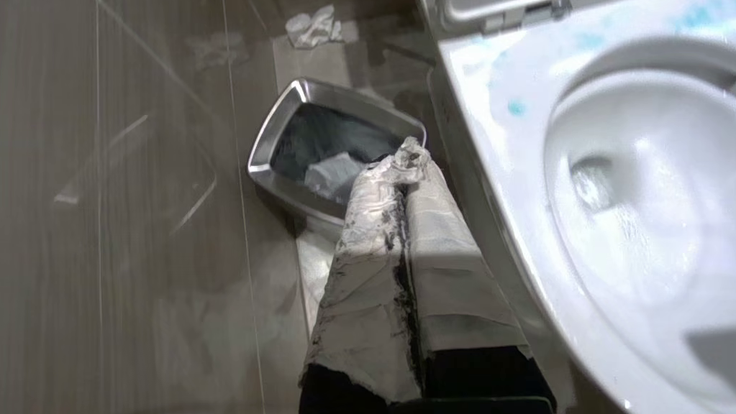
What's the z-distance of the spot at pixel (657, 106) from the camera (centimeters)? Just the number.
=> 42.9
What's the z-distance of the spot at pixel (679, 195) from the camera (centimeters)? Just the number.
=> 42.1
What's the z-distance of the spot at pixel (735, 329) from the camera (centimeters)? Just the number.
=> 37.6
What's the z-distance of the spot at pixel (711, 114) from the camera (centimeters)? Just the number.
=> 41.9
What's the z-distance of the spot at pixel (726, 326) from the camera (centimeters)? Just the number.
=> 37.9
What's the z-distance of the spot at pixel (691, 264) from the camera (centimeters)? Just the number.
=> 40.6
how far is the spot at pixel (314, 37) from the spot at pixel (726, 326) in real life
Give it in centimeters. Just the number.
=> 90.5
